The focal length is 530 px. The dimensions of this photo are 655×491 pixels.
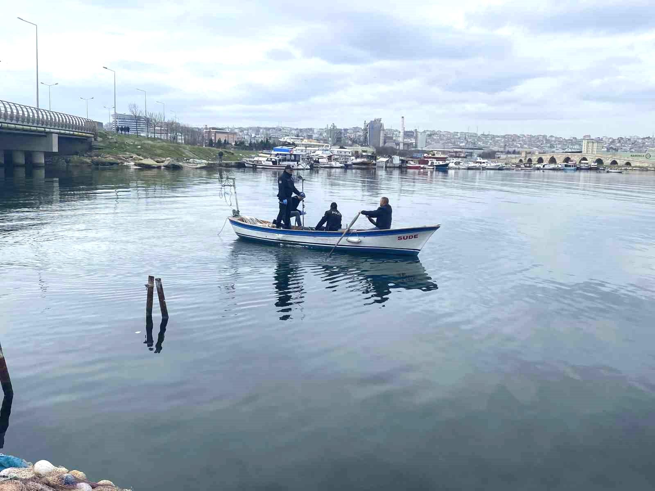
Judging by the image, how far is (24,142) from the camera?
79.4 m

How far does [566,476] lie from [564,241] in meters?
25.3

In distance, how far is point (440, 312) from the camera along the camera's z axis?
1758 cm

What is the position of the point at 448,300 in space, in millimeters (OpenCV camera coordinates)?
(4337, 1989, 18953)

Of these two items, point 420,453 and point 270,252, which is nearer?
point 420,453

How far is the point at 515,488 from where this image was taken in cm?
880

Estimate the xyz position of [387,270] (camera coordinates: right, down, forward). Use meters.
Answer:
(2.63, 1.11, 23.34)

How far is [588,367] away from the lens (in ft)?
44.3

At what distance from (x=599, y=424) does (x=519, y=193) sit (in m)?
63.3

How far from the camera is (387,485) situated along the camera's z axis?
28.7ft

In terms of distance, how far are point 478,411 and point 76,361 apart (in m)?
9.36

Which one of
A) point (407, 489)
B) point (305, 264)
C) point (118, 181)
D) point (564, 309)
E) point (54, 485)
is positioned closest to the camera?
point (54, 485)

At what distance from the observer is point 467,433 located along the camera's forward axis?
1029cm

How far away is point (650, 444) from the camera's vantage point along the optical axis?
10.1m

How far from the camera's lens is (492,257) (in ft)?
87.5

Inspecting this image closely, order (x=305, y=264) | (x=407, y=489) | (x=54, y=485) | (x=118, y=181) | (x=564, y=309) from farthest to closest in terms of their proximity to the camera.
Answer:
(x=118, y=181)
(x=305, y=264)
(x=564, y=309)
(x=407, y=489)
(x=54, y=485)

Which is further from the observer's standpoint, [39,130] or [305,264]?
[39,130]

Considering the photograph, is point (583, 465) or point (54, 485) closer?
point (54, 485)

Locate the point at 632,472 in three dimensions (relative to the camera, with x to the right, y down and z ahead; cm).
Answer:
(534, 398, 924)

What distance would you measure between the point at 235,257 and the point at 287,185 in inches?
169

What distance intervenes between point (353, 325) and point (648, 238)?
26565 mm

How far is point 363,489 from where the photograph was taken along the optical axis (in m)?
8.64

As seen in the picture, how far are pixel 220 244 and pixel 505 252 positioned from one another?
15168 mm
